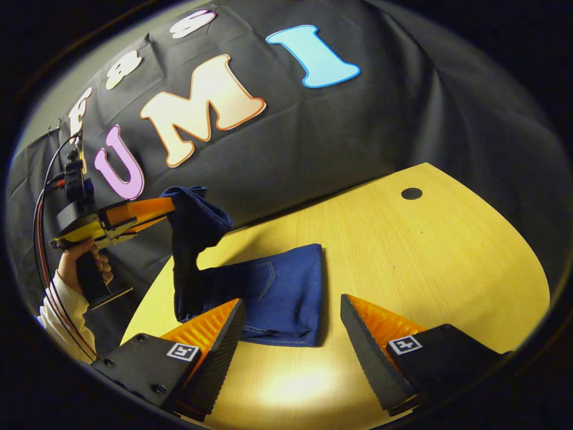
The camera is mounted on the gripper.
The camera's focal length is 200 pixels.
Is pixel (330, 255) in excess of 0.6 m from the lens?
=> no
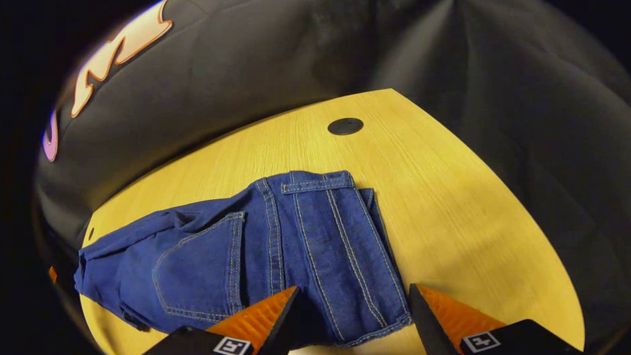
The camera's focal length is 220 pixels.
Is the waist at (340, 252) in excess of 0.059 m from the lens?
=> yes
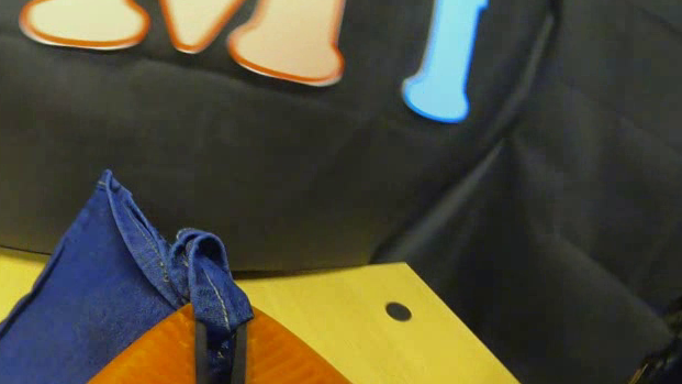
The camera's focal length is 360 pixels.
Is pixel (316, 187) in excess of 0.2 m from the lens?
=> yes
